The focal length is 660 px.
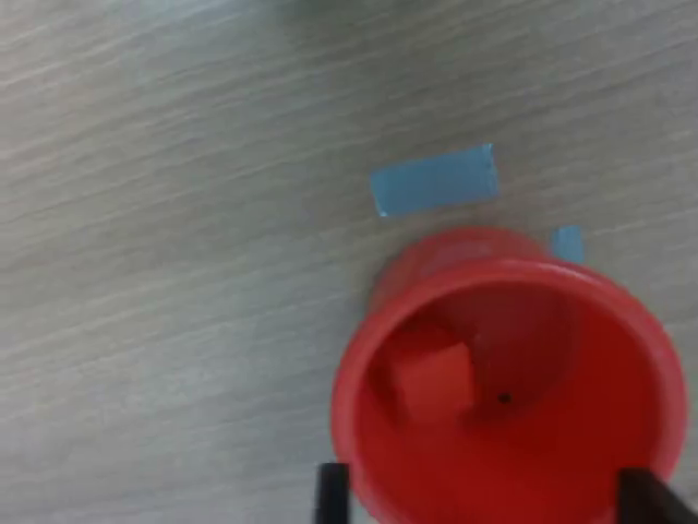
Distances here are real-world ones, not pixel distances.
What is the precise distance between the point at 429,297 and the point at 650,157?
0.111 m

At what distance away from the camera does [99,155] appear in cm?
23.9

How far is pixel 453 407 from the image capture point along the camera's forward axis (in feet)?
0.745

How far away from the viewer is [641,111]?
226 millimetres

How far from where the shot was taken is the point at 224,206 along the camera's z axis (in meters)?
0.243

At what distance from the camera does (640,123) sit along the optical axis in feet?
0.747

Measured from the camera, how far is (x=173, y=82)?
9.07 inches

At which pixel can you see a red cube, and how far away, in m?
(434,381), 0.225 m

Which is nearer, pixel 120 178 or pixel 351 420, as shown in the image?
pixel 351 420

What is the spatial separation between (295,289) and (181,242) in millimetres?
45

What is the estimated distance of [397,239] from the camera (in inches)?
9.59

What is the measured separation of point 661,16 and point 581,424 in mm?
136

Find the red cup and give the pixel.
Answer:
(612,328)

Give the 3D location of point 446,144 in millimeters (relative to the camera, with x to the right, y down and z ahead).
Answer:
(34, -42, 232)

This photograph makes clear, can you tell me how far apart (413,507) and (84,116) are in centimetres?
17.1

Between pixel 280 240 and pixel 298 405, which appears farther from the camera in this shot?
pixel 298 405

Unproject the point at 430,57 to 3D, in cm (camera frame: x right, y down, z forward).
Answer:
(2.8, -6.9, 22.4)

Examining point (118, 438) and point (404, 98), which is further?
point (118, 438)

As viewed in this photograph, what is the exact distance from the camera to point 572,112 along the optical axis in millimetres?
227
